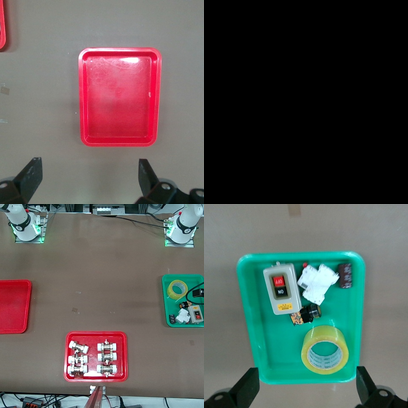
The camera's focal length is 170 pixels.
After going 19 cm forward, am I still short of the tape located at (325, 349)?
yes

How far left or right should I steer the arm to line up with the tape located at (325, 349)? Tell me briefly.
That's 2.7 cm to the right.

